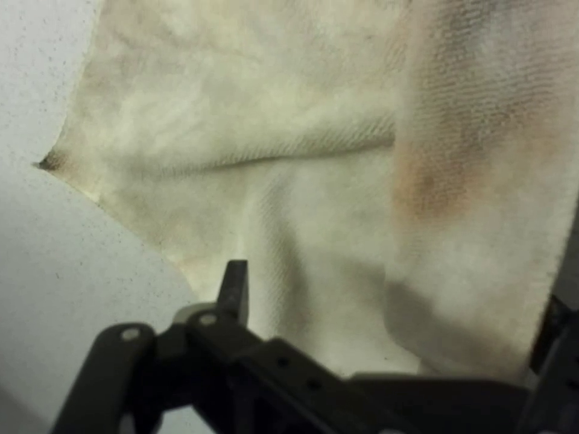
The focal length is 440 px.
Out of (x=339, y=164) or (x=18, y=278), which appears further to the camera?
(x=18, y=278)

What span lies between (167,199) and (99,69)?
76 millimetres

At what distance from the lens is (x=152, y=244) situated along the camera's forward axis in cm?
25.4

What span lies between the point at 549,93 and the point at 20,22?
267 millimetres

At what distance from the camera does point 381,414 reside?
2.96 inches

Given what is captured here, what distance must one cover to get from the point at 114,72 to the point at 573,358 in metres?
0.225

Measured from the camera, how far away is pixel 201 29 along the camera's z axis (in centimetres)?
19.0

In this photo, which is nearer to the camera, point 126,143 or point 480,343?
point 480,343

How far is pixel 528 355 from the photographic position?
135mm

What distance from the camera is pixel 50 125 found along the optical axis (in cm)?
27.5

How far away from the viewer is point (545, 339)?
0.419 ft

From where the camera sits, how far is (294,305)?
0.715ft

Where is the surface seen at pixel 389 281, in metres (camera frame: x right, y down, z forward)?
(0.040, 0.026, 0.179)

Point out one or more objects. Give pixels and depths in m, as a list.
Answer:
- cloth (314, 79): 0.173 m

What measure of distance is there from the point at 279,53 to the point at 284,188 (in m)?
0.057

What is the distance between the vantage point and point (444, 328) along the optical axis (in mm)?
161

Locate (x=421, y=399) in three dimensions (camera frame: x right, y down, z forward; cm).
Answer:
(2.7, 3.7, 9.0)

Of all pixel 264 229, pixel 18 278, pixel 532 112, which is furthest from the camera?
pixel 18 278
